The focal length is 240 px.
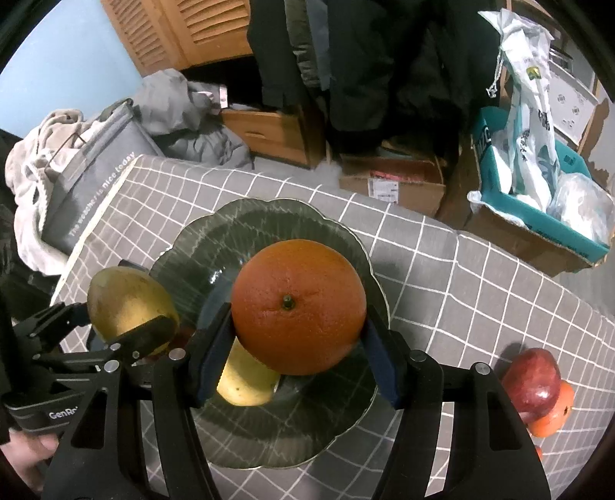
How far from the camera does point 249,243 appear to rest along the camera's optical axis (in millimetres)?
245

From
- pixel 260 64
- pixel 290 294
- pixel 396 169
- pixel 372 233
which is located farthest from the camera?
pixel 396 169

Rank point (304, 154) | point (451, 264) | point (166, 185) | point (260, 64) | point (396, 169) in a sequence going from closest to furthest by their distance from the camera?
point (451, 264)
point (166, 185)
point (260, 64)
point (396, 169)
point (304, 154)

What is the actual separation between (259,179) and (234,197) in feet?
0.13

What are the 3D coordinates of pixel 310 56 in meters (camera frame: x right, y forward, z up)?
(0.023, 0.329, 0.352)

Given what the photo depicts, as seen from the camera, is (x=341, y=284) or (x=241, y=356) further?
(x=241, y=356)

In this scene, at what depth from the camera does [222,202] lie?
29.1 cm

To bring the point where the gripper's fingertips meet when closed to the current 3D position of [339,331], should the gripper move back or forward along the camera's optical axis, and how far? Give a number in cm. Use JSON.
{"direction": "back", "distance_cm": 3.8}

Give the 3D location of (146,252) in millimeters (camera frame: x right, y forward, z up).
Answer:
(-226, 303, -6)

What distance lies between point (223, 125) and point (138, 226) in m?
0.60

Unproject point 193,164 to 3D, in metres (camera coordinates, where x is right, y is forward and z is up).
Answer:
(-0.161, 0.328, 0.130)

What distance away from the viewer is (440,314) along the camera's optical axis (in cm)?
16.7

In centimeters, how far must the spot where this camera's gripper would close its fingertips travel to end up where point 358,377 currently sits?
9.4

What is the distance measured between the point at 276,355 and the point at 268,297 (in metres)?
0.03

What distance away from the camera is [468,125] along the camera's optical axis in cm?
32.8

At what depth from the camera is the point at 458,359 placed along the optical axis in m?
0.15

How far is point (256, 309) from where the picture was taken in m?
0.09

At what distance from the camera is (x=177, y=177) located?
33.0 centimetres

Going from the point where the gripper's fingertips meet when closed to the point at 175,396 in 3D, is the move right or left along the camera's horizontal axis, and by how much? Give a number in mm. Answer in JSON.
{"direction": "left", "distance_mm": 36}

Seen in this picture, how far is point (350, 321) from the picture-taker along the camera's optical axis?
0.09 m

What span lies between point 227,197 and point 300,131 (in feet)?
1.49

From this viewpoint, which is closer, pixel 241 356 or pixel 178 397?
pixel 178 397

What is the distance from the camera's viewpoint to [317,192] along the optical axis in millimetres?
257

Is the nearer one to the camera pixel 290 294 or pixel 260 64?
pixel 290 294

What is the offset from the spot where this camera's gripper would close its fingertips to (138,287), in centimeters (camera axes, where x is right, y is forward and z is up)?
(-11.3, 0.9, 1.0)

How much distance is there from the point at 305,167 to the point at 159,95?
54.0cm

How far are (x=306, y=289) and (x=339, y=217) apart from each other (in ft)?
0.53
